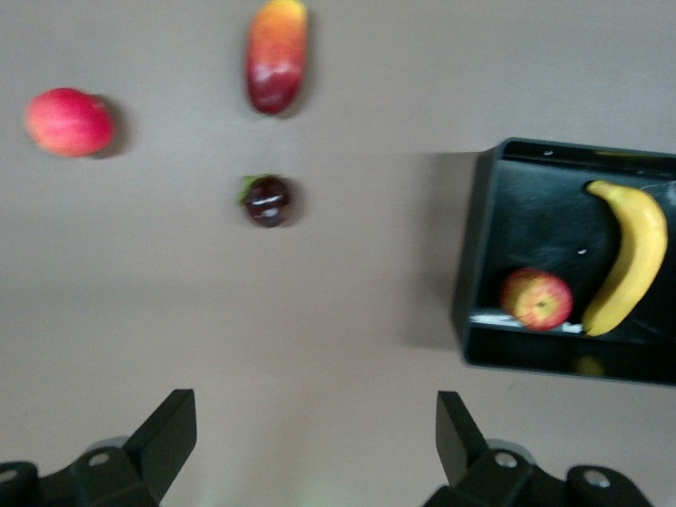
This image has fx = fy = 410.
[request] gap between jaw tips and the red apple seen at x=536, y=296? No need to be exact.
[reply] 38 cm
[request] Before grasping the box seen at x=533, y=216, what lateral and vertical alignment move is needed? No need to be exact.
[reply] Right by 25 cm and up by 8 cm
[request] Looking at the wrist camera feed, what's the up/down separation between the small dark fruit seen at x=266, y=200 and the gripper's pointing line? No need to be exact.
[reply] Up by 10 cm
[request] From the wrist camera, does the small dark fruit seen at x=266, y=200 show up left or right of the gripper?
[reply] Left
